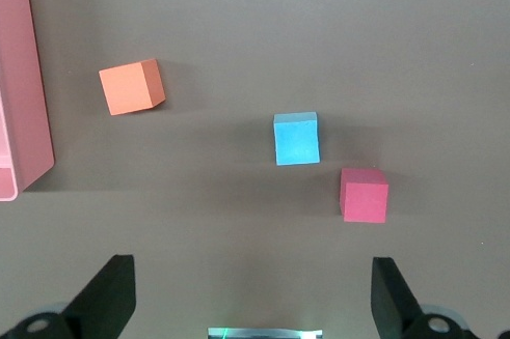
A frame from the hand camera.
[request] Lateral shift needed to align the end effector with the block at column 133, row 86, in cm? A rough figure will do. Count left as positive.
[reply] +18
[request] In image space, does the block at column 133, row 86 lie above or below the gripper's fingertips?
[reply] above
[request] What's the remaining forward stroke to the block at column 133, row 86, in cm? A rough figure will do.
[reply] 37
